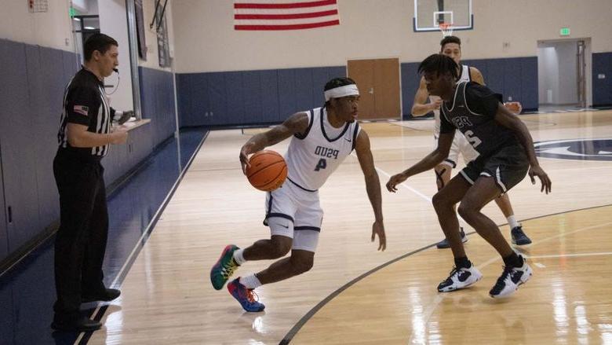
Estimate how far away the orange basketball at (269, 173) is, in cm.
441.8
